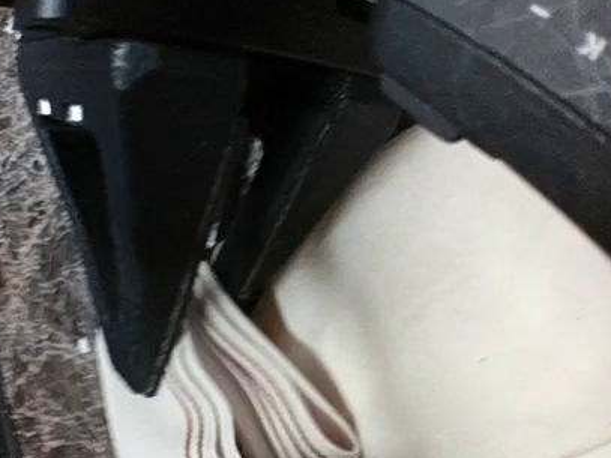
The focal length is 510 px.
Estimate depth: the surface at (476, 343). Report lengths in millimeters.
94 mm
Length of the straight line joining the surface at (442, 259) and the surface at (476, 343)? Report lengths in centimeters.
1.9 cm
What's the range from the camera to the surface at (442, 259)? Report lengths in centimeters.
10.4 cm
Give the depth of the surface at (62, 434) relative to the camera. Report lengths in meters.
0.137 m
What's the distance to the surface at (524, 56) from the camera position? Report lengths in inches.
1.3 in
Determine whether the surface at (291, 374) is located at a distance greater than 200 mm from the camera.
nope
